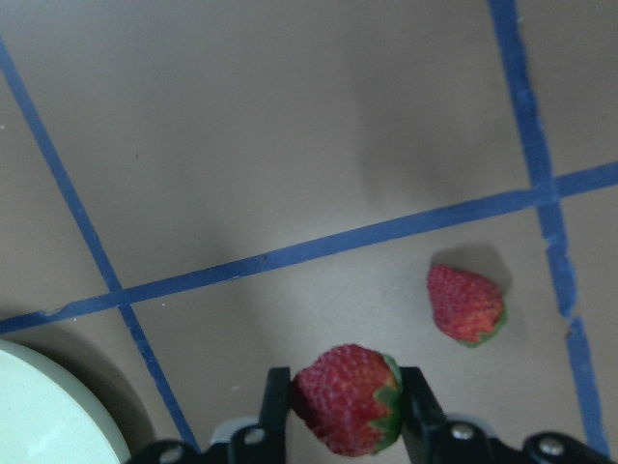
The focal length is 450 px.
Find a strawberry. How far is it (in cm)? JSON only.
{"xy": [346, 395], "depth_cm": 13.0}
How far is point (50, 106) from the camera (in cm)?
23.9
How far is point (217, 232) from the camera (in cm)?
23.9
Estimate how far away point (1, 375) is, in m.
0.306
